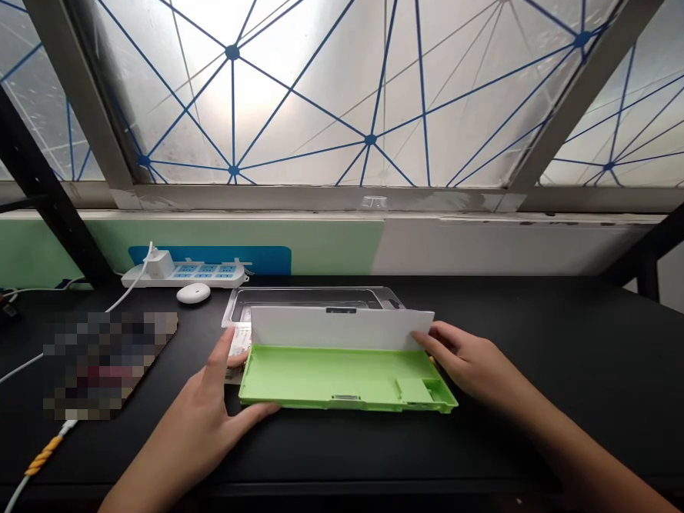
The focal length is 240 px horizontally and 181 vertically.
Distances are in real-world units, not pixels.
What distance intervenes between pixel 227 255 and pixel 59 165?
16.90 inches

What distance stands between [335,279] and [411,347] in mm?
302

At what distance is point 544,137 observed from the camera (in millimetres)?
549

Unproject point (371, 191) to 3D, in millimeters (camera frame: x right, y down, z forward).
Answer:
(57, -184, 542)

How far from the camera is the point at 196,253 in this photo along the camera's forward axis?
1.536ft

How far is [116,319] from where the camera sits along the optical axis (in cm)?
35.7

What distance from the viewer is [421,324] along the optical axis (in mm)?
336

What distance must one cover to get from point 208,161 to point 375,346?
0.507 metres

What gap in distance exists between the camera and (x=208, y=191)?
45.5cm

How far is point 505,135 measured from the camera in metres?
0.537

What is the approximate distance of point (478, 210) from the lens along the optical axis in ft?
2.045

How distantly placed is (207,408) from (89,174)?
0.626 metres

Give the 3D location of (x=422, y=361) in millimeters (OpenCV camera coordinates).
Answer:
(95, 174, 336)

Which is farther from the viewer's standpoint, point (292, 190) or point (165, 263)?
point (292, 190)

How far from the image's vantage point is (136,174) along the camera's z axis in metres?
0.399

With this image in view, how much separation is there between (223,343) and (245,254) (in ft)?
1.002

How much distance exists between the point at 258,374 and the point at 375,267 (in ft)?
1.272

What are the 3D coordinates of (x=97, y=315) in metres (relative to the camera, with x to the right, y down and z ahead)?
(-0.400, 0.131, 0.323)

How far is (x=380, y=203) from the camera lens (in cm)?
50.2
